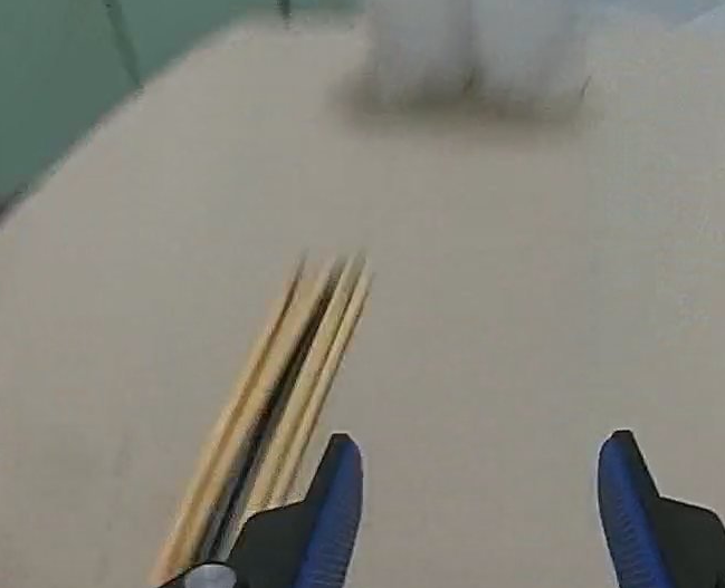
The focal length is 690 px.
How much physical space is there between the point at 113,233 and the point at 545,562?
1.018ft

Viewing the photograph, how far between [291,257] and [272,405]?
9.4 centimetres

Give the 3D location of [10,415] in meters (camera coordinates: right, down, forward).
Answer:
(-0.177, 0.060, 0.306)

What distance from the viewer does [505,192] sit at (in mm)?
352

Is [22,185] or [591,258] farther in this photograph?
[22,185]

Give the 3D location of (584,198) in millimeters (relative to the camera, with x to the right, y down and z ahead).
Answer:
(113, -49, 336)

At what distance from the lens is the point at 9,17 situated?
4.117 feet

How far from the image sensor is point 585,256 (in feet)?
1.004

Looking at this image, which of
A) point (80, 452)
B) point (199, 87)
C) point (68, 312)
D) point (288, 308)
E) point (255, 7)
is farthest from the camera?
point (255, 7)

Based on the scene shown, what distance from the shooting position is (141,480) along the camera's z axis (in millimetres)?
265

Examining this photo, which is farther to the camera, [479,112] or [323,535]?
[479,112]

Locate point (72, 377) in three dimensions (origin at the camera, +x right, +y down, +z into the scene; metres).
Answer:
(-0.145, 0.041, 0.316)

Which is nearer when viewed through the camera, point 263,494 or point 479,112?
point 263,494

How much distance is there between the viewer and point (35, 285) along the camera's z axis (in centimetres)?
37.9

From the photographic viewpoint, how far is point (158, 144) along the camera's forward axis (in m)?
0.473

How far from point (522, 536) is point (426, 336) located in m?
0.101

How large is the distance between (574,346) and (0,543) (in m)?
0.260

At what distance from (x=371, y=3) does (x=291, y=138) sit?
0.329 ft

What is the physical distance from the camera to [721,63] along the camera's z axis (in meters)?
0.419

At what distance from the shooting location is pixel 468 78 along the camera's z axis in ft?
1.428

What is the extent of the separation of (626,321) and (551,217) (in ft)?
0.257

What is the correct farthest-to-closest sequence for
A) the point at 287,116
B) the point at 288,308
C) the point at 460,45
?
the point at 287,116 → the point at 460,45 → the point at 288,308

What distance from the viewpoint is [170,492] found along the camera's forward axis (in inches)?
10.15
